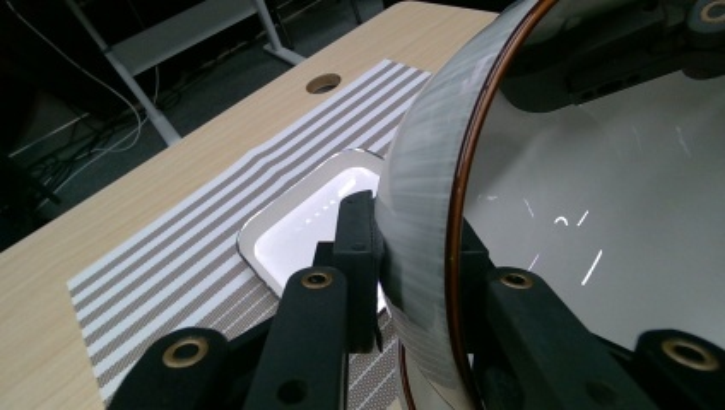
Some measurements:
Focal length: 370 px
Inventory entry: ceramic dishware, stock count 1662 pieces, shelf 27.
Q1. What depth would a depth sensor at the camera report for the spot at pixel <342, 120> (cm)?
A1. About 43.6 cm.

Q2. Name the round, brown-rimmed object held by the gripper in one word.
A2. Bowl

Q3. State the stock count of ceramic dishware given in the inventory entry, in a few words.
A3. 1662 pieces

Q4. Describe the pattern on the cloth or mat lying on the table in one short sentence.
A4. It has alternating white and grayish-brown stripes.

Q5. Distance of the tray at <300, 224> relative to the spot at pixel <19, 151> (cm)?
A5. About 221.9 cm, straight-line.

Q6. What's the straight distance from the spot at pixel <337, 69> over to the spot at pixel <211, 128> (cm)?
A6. ~19.2 cm

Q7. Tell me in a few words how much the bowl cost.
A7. Can't tell from the photo.

